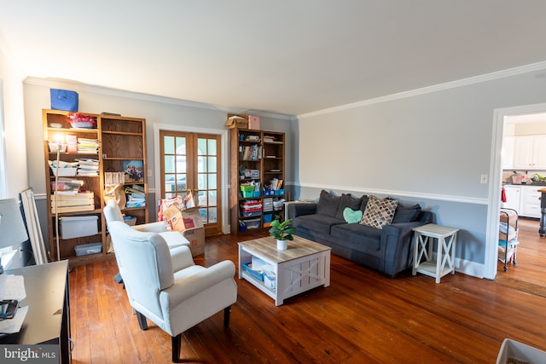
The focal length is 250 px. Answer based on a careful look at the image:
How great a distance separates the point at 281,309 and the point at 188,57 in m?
2.63

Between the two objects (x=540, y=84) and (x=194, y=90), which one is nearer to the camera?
(x=540, y=84)

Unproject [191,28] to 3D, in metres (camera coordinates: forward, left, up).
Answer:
(1.99, 0.64, 1.20)

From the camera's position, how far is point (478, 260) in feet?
10.2

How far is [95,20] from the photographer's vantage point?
1886 mm

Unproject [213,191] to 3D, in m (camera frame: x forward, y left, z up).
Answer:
(4.79, 1.12, -0.18)

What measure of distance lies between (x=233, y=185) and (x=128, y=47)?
2812 mm

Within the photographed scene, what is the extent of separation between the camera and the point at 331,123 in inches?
190

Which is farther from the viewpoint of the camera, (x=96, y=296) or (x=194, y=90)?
(x=194, y=90)

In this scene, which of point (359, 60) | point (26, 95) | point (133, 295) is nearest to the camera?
point (133, 295)

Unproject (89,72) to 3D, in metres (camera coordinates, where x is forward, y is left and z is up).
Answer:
(2.96, 2.14, 1.27)

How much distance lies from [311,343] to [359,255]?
169 centimetres

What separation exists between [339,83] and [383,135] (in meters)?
1.27

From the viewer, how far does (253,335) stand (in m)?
2.03

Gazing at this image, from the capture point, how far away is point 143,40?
2182mm

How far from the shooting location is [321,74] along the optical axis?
9.77 feet

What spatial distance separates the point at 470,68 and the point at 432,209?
1.77 m

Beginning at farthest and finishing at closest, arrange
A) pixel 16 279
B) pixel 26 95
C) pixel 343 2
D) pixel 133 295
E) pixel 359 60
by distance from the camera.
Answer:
pixel 26 95
pixel 359 60
pixel 133 295
pixel 343 2
pixel 16 279

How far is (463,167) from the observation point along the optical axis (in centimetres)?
320

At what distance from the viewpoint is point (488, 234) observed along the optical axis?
119 inches

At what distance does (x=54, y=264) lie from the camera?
1.70 m

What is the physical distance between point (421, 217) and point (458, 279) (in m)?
0.83

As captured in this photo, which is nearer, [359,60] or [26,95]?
[359,60]
